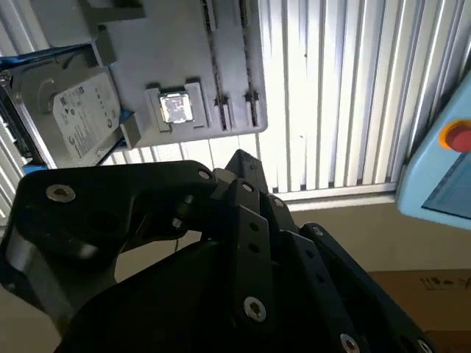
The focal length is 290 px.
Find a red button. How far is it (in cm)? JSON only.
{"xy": [458, 136], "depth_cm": 32.0}
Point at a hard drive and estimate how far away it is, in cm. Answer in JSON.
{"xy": [61, 108], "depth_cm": 24.1}
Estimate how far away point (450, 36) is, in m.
0.31
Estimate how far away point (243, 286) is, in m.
0.07
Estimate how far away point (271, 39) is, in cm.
31.7
